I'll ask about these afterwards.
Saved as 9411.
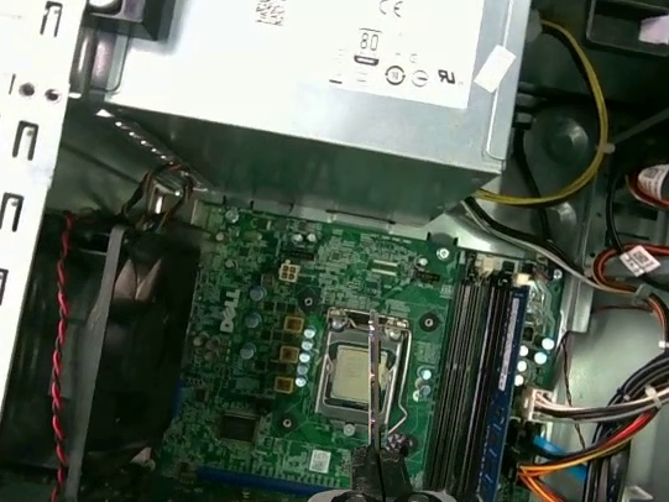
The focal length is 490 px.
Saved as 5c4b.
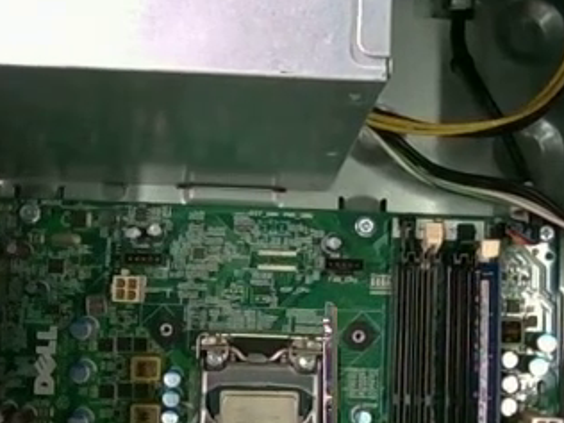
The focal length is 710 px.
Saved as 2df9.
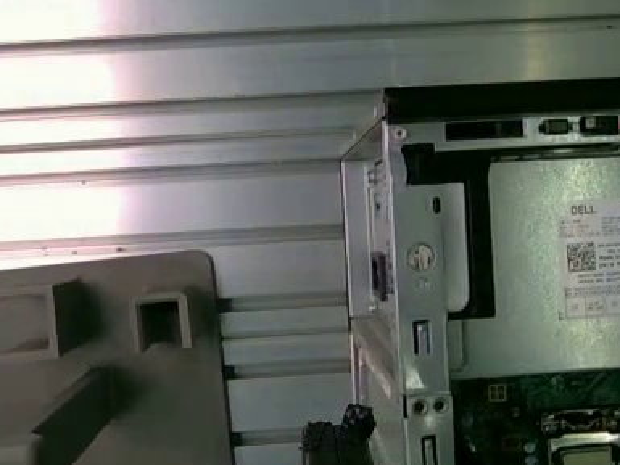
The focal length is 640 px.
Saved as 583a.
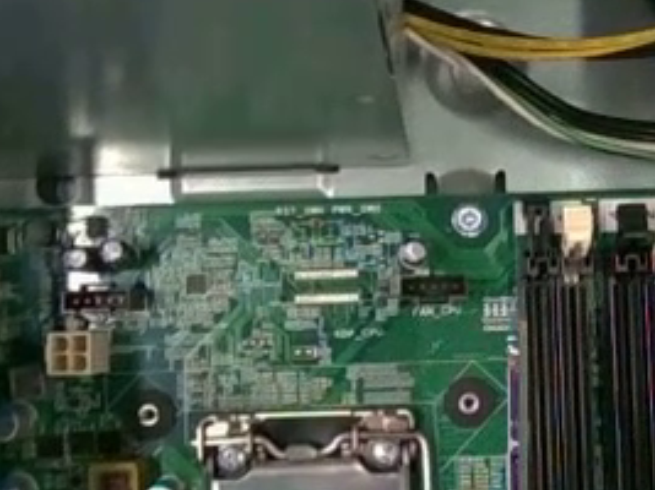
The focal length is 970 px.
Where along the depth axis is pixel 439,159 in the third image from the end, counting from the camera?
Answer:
It's roughly 289 millimeters from the lens.
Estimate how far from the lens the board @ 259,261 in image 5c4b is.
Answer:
Depth: 279 millimeters.
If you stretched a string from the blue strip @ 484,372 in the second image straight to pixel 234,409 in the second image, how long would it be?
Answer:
approx 94 millimeters
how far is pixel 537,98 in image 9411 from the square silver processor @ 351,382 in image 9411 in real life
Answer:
Roughly 218 millimeters in a straight line.
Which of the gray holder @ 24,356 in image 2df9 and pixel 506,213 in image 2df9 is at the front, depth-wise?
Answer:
Pixel 506,213 in image 2df9 is closer.
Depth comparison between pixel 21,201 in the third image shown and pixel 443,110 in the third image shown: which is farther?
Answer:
Pixel 21,201 in the third image shown, by depth.
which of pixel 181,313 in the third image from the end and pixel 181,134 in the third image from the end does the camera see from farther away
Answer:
Pixel 181,313 in the third image from the end is further away.
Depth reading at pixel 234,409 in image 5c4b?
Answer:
Roughly 266 millimeters from the viewpoint.
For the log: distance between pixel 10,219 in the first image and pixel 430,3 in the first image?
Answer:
Approximately 149 millimeters.
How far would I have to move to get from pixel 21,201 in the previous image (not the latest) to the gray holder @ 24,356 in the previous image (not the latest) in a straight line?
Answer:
Close to 95 millimeters.
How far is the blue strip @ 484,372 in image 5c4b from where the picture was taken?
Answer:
It's roughly 252 millimeters from the lens.
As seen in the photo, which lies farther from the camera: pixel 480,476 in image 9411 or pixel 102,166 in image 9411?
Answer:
That would be pixel 480,476 in image 9411.
